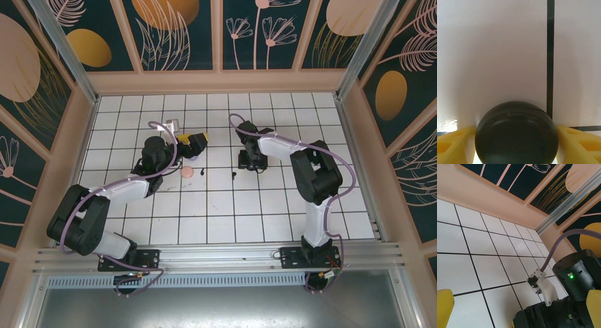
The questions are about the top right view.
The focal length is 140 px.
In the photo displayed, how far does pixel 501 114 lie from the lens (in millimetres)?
77

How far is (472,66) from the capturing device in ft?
0.263

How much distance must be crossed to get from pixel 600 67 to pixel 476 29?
0.076m

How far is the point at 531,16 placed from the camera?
0.242ft

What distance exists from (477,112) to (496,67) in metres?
0.033

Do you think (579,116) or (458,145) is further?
(579,116)

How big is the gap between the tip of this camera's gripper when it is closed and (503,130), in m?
0.018

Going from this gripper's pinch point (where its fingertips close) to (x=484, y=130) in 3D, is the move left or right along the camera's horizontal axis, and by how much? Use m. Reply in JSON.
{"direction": "left", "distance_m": 0.018}

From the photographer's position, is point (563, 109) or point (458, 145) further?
point (563, 109)

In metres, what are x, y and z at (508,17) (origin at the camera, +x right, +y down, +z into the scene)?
(-0.006, -0.035, 0.074)

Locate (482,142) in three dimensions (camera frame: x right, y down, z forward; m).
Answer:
(-0.022, 0.036, 0.079)

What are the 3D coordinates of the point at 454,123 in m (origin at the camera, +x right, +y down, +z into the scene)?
(-0.045, 0.029, 0.090)

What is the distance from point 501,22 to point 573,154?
0.251 ft

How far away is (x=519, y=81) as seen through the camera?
0.274 ft

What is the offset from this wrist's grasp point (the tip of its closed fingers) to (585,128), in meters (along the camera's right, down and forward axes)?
(0.049, -0.003, 0.001)

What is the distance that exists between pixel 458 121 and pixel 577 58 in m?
0.086

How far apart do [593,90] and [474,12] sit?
0.084m

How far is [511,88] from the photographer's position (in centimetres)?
8.5

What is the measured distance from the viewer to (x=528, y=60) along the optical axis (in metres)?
0.080

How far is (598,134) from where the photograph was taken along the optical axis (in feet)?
0.312

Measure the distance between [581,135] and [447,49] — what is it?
0.090 m

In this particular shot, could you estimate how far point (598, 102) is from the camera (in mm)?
89

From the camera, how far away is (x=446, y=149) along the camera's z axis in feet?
0.225

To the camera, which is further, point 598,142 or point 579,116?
point 579,116
